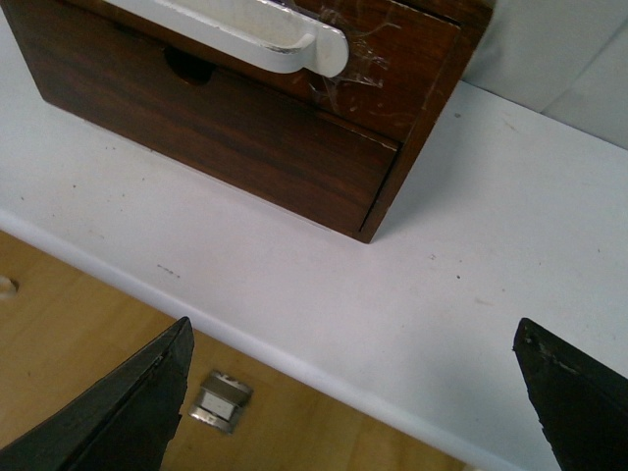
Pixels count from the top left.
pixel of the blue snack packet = Can't see any blue snack packet.
